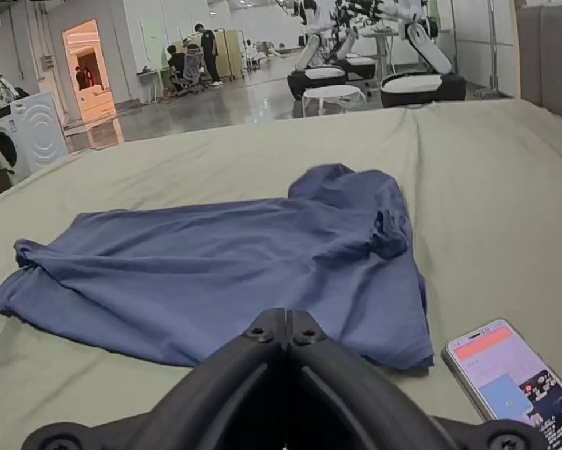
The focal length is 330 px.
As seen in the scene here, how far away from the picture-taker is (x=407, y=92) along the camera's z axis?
7.352 feet

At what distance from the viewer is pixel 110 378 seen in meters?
0.276

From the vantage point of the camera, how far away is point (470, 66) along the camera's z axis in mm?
3154

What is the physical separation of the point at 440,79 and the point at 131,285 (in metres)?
2.588

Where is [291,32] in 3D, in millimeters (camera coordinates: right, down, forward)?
(244, -4612, 6949)

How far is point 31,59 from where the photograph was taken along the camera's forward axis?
5410 millimetres

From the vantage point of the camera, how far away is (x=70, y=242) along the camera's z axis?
0.527 metres

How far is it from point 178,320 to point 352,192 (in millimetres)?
315

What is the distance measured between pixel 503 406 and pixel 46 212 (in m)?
0.918

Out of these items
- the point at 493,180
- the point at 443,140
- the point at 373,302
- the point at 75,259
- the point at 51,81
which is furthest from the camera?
the point at 51,81

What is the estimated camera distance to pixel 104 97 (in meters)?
6.790

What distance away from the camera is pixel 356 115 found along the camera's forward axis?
1.044 metres

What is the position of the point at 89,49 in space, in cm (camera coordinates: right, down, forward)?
(-470.5, -408.6, 620.3)

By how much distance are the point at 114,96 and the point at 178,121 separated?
3714 mm

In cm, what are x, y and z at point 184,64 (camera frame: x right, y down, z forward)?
(-220.9, -356.1, 652.8)

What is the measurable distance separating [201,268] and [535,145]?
0.721 m

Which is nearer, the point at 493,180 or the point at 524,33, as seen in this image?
the point at 493,180

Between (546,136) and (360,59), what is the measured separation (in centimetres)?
473.2

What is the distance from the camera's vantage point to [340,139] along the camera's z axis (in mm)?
820

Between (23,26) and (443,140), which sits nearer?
(443,140)

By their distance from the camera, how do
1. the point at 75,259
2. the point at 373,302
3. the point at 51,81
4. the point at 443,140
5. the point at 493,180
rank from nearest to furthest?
1. the point at 373,302
2. the point at 75,259
3. the point at 493,180
4. the point at 443,140
5. the point at 51,81

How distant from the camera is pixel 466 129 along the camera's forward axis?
0.732 m

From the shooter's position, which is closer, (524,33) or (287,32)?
(524,33)
